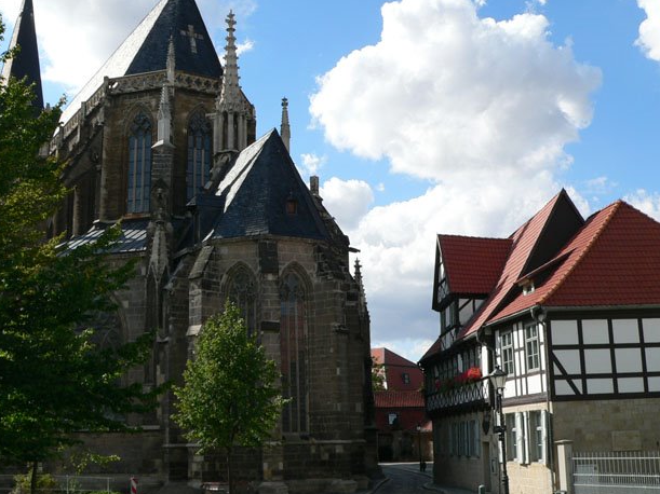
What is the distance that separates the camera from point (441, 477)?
118 ft

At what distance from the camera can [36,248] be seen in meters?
19.7

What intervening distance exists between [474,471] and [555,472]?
8113mm

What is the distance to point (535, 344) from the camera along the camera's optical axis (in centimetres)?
2460

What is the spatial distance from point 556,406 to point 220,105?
23742mm

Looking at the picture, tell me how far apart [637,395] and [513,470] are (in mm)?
4697

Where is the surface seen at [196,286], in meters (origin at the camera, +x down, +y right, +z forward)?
(1.45, -4.93, 32.04)

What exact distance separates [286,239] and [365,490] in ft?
32.3

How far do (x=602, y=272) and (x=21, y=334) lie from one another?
1619 cm

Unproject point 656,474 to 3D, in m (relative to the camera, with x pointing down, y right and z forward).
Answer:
(5.51, 7.91, 21.11)

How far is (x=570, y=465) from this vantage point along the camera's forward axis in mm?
21755

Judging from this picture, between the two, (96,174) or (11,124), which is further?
(96,174)

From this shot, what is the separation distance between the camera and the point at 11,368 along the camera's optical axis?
46.8 feet

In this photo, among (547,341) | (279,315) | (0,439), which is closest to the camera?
(0,439)

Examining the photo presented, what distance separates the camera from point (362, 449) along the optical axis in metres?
33.3

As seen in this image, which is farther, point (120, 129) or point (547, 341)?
point (120, 129)

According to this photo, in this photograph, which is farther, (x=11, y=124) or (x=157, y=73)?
(x=157, y=73)

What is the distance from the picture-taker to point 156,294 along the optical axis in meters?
35.2

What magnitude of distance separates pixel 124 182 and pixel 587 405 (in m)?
26.7

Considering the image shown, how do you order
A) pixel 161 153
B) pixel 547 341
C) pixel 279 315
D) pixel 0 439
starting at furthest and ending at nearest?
pixel 161 153, pixel 279 315, pixel 547 341, pixel 0 439

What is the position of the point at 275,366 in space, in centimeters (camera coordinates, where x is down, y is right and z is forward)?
(391, -177, 2849)

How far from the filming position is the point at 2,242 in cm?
1607

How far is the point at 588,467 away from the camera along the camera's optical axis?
21723mm
